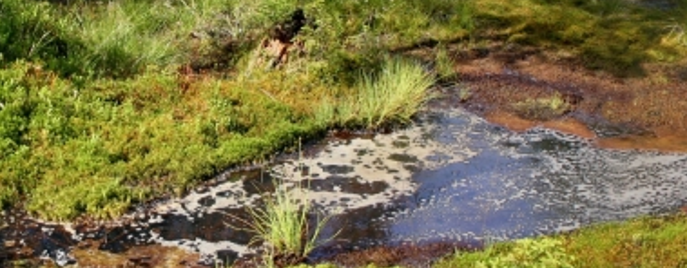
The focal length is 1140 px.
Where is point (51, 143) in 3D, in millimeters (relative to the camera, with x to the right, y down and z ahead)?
(-1769, 60, 6832)

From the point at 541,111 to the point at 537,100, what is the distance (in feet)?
0.73

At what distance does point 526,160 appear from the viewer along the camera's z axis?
7.34 metres

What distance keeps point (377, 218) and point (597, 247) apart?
47.3 inches

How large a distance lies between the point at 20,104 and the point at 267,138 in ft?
5.11

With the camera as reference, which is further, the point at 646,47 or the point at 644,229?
the point at 646,47

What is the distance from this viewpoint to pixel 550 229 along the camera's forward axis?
20.7 feet

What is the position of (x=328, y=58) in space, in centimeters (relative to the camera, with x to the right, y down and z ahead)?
(-11, -56, 857)

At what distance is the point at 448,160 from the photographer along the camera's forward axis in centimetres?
727

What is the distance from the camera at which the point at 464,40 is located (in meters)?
9.78

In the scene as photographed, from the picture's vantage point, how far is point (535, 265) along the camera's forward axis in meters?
5.21

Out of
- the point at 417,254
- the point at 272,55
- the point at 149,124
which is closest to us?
the point at 417,254

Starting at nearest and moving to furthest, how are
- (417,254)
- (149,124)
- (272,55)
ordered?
1. (417,254)
2. (149,124)
3. (272,55)

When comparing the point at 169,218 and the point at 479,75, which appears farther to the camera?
the point at 479,75

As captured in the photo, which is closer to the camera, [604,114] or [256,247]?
[256,247]

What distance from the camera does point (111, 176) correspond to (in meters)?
6.56

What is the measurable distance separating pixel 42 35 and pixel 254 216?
103 inches

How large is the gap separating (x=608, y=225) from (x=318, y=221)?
1578 mm

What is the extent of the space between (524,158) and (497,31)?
285cm

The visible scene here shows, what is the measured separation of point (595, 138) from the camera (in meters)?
7.80

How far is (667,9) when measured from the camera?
1106 centimetres

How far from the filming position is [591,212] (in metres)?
6.55

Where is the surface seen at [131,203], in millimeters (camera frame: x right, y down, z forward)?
(-1190, 392, 6349)
